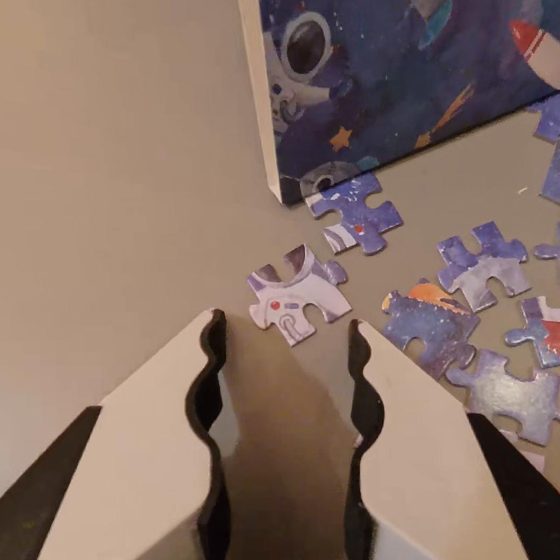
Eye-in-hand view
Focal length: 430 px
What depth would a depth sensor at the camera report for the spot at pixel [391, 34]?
Approximately 14.6 cm

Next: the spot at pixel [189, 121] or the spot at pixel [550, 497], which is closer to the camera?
The spot at pixel [550, 497]

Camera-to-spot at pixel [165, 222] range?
Approximately 16.9 cm

